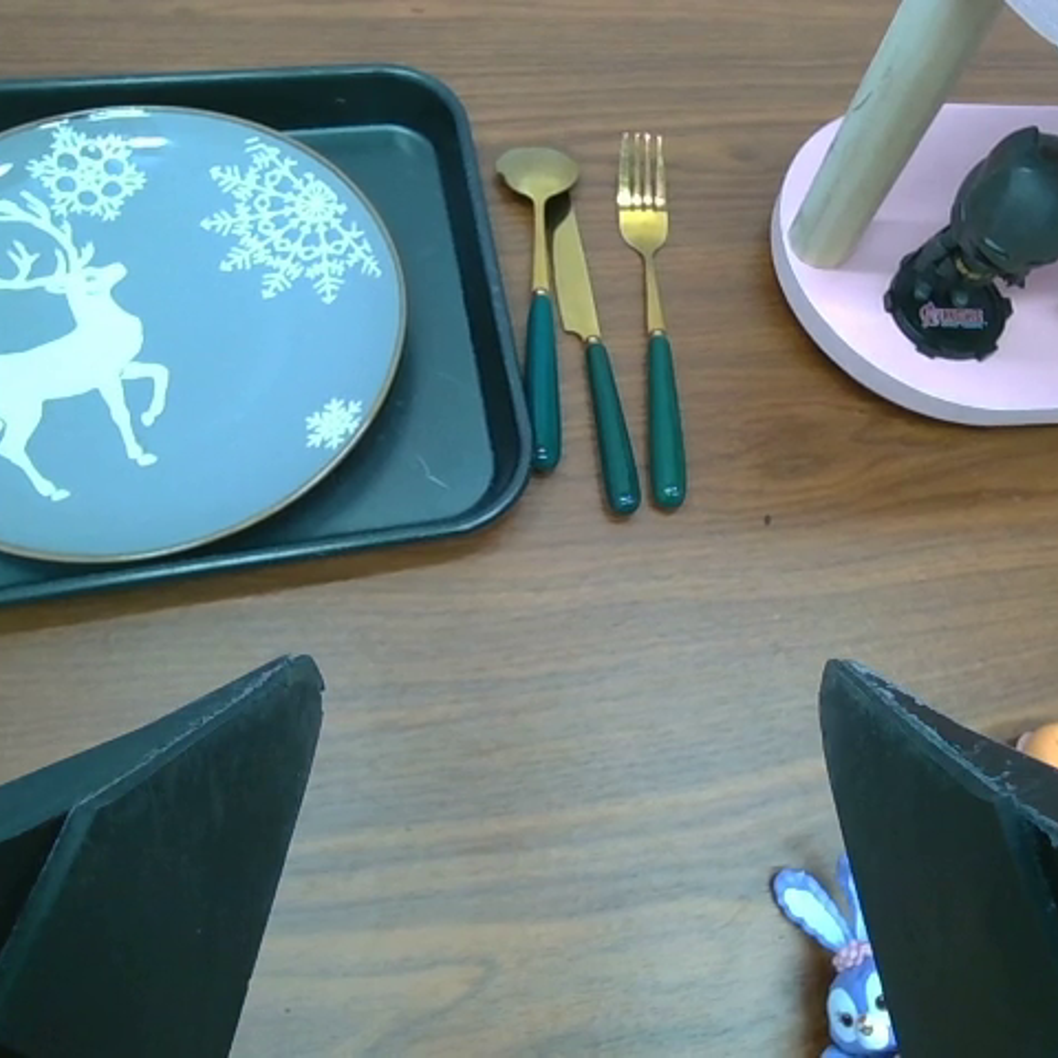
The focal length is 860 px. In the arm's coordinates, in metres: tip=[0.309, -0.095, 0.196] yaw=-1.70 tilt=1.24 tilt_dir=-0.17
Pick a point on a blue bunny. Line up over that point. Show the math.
Blue bunny: pixel (858, 1019)
Going straight down, the gripper lands at: (530, 795)
Error right in the picture ≈ 0.108 m
Error up in the picture ≈ -0.073 m
Picture right, in the arm's axes = (cos(yaw), sin(yaw)) = (cos(-1.70), sin(-1.70)) = (-0.129, -0.992)
Picture up, in the arm's axes = (-sin(yaw), cos(yaw)) = (0.992, -0.129)
Move = error right · picture right + error up · picture up = 0.108 · (-0.129, -0.992) + (-0.073) · (0.992, -0.129) = (-0.086, -0.098) m
New position = tip + move = (0.309, -0.095) + (-0.086, -0.098) = (0.223, -0.193) m
Distance to move = √((-0.086)² + (-0.098)²) = 0.130 m
Lined up before moving (within 0.02 m)? 0.130 ≥ 0.02, so no
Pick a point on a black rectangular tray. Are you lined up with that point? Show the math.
Black rectangular tray: pixel (437, 468)
Going straight down, the gripper lands at: (530, 795)
Error right in the picture ≈ -0.042 m
Error up in the picture ≈ 0.130 m
Picture right, in the arm's axes = (cos(yaw), sin(yaw)) = (cos(-1.70), sin(-1.70)) = (-0.129, -0.992)
Picture up, in the arm's axes = (-sin(yaw), cos(yaw)) = (0.992, -0.129)
Move = error right · picture right + error up · picture up = -0.042 · (-0.129, -0.992) + 0.130 · (0.992, -0.129) = (0.134, 0.025) m
New position = tip + move = (0.309, -0.095) + (0.134, 0.025) = (0.443, -0.070) m
Distance to move = √(0.134² + 0.025²) = 0.136 m
Lined up (within 0.02 m)? 0.136 ≥ 0.02, so no
